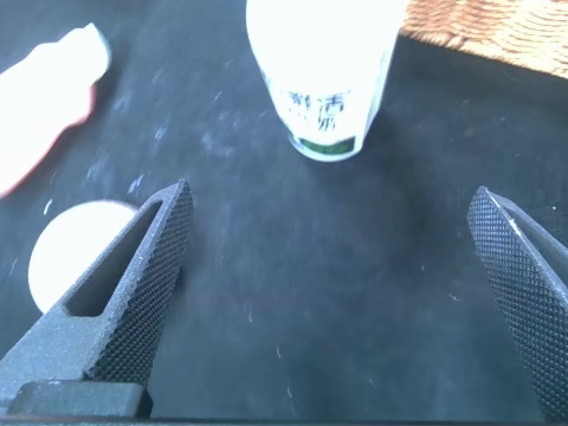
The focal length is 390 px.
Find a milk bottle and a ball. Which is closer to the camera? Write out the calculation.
Milk bottle: pixel (323, 71), depth ~ 13.3 cm
Ball: pixel (73, 247), depth ~ 21.1 cm
Compare the depths: 13.3 < 21.1
Closer to the camera: milk bottle
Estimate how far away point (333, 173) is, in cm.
23.1
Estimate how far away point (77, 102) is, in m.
0.23
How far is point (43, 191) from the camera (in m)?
0.25
